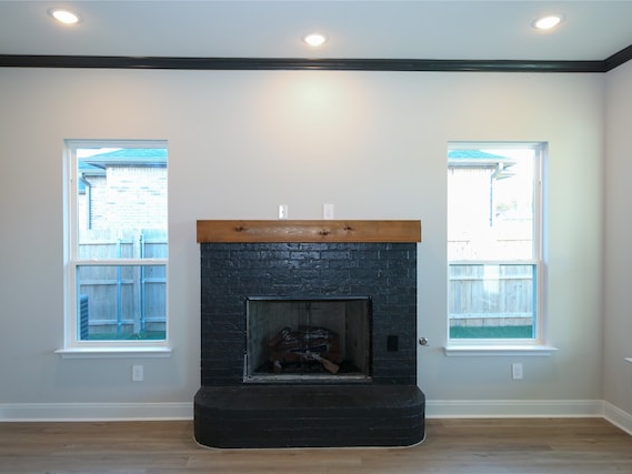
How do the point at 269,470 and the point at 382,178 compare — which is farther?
the point at 382,178

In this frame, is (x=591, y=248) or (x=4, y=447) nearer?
(x=4, y=447)

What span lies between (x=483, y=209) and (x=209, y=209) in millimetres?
2063

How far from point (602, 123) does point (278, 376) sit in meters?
3.02

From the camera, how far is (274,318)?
310 centimetres

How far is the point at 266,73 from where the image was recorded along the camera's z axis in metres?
2.92

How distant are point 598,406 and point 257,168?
306 centimetres

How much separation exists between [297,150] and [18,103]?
201 cm

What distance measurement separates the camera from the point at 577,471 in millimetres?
2331

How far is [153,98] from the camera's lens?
2909 mm

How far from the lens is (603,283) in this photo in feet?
9.92

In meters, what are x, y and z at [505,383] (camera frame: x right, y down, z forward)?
(1.40, 1.08, 3.02)

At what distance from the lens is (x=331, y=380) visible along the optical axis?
2909 mm

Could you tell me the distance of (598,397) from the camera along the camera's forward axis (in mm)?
3036

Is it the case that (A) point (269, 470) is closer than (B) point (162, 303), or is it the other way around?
(A) point (269, 470)

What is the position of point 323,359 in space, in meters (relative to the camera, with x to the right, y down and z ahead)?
(0.06, 0.93, 3.09)

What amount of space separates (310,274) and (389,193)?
0.82 metres

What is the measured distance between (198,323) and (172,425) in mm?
717

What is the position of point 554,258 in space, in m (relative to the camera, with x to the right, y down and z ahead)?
(1.76, 0.16, 3.02)

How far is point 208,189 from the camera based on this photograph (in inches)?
115

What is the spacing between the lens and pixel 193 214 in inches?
115
